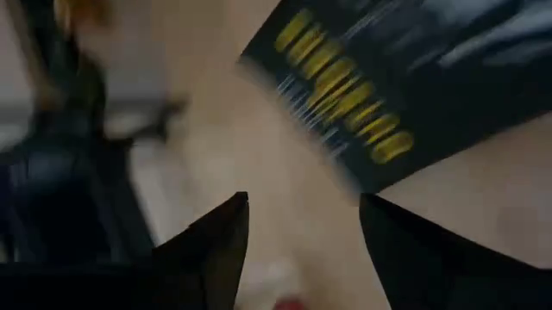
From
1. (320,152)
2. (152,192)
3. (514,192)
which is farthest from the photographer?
(152,192)

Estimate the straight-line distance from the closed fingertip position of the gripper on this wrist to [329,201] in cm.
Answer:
15.6

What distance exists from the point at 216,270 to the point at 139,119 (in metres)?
0.39

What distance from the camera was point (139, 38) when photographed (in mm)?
374

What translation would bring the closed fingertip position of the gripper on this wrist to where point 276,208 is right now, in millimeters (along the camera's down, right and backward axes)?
(35, -12, -188)

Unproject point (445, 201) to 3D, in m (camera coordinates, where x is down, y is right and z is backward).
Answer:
(0.033, 0.123, -0.204)

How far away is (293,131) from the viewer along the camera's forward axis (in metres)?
0.27

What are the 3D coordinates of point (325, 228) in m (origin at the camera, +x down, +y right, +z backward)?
(0.068, 0.046, -0.268)

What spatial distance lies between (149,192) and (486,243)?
1.411ft

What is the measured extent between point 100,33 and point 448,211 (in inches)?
20.43

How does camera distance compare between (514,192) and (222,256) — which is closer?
(222,256)

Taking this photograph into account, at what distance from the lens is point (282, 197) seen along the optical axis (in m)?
0.29

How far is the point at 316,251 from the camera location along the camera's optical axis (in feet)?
0.92

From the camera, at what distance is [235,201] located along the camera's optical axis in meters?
0.10

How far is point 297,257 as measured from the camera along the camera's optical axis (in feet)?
0.97

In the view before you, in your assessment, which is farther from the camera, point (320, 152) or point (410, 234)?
point (320, 152)

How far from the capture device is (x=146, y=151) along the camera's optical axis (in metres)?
0.42

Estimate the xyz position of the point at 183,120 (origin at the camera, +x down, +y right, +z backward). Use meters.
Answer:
(-0.047, -0.121, -0.356)

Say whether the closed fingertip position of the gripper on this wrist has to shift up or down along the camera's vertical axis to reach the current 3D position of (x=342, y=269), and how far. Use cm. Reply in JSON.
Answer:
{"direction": "down", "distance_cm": 8.9}

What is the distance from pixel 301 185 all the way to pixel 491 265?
218 mm

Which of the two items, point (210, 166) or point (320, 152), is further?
point (210, 166)

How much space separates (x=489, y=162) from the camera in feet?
0.60

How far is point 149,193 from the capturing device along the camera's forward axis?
44.4 centimetres

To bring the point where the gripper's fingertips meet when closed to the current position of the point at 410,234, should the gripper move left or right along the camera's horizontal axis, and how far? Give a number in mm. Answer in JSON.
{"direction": "right", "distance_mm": 24}

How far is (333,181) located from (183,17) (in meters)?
0.25

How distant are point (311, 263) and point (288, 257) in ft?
0.09

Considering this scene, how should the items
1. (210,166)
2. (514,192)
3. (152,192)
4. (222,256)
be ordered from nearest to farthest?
(222,256)
(514,192)
(210,166)
(152,192)
